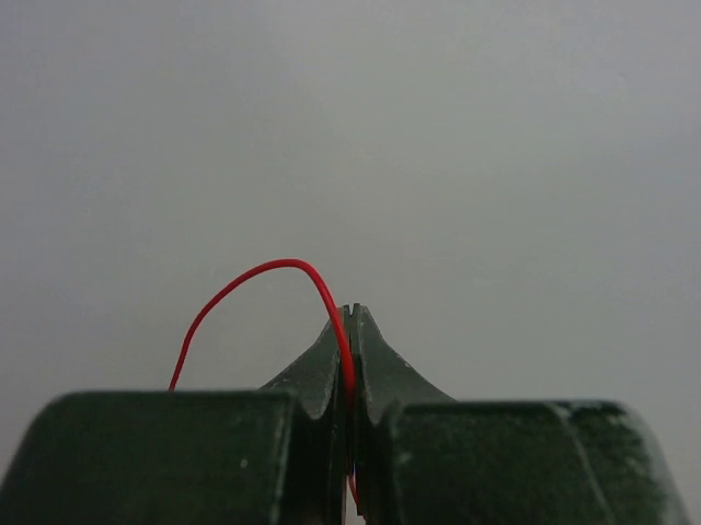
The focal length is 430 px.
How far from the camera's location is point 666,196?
0.235 meters

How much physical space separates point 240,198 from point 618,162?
20.4 centimetres

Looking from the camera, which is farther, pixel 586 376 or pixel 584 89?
pixel 586 376

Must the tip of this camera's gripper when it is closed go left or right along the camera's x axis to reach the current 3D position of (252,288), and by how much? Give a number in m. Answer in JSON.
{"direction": "left", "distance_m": 0.058}

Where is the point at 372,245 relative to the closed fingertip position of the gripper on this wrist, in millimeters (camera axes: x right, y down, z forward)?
(11, -29, 90)

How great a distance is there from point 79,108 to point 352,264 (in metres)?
0.160

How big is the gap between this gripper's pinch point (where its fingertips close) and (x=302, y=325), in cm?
10.9

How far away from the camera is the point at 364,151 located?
0.224 m

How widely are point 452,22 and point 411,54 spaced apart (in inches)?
0.97

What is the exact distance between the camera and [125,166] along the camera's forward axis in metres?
0.222

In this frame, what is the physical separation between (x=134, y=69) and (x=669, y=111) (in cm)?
27.4

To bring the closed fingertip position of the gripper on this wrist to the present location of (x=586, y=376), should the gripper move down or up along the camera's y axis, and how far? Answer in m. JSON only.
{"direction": "down", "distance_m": 0.053}

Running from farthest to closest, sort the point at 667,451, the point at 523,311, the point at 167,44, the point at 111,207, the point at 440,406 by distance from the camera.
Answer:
1. the point at 667,451
2. the point at 523,311
3. the point at 111,207
4. the point at 167,44
5. the point at 440,406

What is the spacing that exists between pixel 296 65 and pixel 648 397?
0.963 feet

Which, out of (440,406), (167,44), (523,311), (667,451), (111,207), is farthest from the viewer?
(667,451)

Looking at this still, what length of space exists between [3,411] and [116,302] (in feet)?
0.360

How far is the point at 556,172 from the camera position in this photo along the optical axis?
23.0cm

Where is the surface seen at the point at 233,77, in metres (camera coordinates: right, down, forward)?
(-0.061, -0.093, 0.211)

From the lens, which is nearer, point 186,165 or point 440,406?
point 440,406

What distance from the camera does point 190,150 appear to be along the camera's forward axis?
0.724ft

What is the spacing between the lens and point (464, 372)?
10.45 inches

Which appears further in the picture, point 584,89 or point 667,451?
point 667,451

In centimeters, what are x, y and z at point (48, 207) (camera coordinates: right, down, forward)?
(-16.5, -3.0, 22.7)

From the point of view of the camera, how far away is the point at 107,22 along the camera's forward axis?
20.2 centimetres

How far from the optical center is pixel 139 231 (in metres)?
0.233

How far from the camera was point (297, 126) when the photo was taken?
0.219m

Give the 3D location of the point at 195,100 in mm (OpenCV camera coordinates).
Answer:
(-81, -82, 213)
